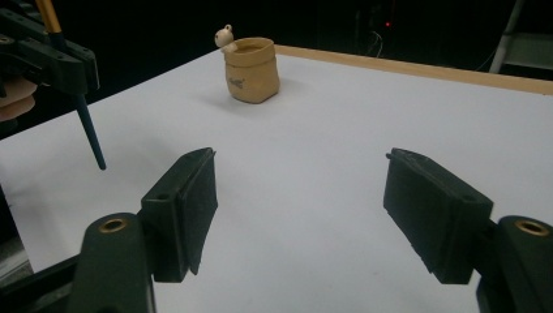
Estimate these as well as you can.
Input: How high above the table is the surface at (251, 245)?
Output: Measured up from the table, the surface at (251, 245) is at 0.0 inches.
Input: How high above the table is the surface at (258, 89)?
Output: Measured up from the table, the surface at (258, 89) is at 0.9 inches.
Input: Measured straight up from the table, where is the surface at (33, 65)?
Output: The surface at (33, 65) is 5.9 inches above the table.
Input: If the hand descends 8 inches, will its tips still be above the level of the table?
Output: No.
